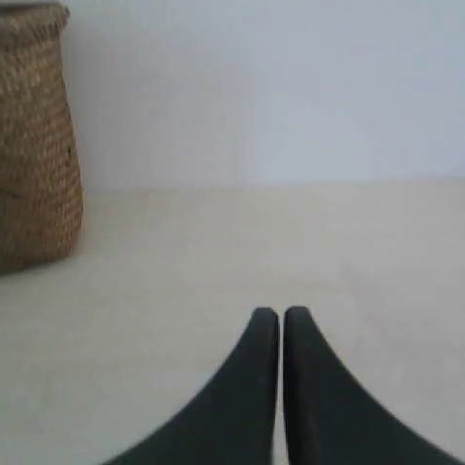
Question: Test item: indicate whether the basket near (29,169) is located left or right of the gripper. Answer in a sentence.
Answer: That's left.

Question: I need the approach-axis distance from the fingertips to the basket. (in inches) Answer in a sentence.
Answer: The basket is 13.6 inches ahead.

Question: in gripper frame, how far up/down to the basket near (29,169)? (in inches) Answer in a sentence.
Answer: Move the gripper 2.0 inches down.

